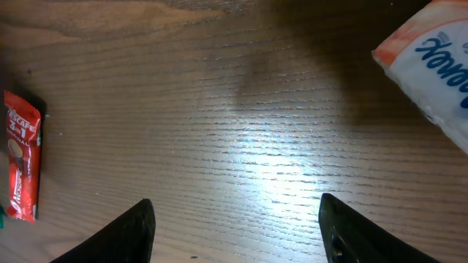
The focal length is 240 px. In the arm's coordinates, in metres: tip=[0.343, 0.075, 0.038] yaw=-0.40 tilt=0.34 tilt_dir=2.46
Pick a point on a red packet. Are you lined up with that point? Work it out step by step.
Red packet: pixel (23, 117)
Where the gripper would land: (259, 162)
Error right in the picture ≈ -0.196 m
Error up in the picture ≈ 0.011 m
Picture right, in the arm's axes = (cos(yaw), sin(yaw)) = (cos(-0.40), sin(-0.40)) = (0.921, -0.389)
Picture up, in the arm's axes = (-sin(yaw), cos(yaw)) = (0.389, 0.921)
Move = error right × picture right + error up × picture up = -0.196 × (0.921, -0.389) + 0.011 × (0.389, 0.921) = (-0.176, 0.086) m
Target = tip + move = (0.343, 0.075) + (-0.176, 0.086) = (0.167, 0.161) m
Length of the move = √((-0.176)² + 0.086²) = 0.196 m
Lined up (within 0.02 m)? 0.196 ≥ 0.02, so no
